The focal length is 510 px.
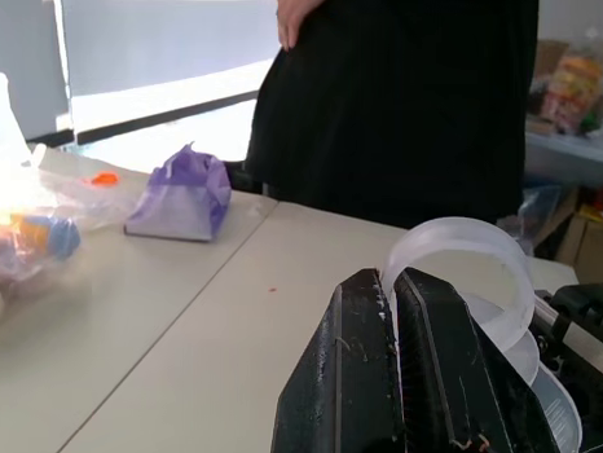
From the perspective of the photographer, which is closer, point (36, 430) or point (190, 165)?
point (36, 430)

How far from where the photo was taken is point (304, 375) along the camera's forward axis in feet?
0.233

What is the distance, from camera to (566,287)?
14.9 cm

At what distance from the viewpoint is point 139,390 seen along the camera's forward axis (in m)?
0.373

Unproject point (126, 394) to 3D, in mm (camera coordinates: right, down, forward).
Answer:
(-124, 120, 368)

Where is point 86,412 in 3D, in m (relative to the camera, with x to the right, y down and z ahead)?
(-0.146, 0.126, 0.350)

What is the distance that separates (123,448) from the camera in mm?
327

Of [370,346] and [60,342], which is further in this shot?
[60,342]

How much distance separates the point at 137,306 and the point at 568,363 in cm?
38.8

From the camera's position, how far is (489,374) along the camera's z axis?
65mm

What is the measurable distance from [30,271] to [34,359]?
74 mm

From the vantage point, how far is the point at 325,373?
0.220 ft

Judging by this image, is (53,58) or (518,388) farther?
(53,58)

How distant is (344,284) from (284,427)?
0.028 meters

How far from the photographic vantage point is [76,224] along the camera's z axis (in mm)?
474

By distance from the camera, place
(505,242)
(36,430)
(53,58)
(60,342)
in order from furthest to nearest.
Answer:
(53,58), (60,342), (36,430), (505,242)

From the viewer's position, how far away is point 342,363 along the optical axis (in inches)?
2.62

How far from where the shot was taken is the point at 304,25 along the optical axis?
69.8cm

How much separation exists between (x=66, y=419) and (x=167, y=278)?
0.594 feet

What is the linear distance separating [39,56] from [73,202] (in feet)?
1.899

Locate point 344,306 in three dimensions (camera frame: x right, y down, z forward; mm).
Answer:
(7, 12, 79)

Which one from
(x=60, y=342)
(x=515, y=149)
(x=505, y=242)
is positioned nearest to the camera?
(x=505, y=242)

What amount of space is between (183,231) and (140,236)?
47mm
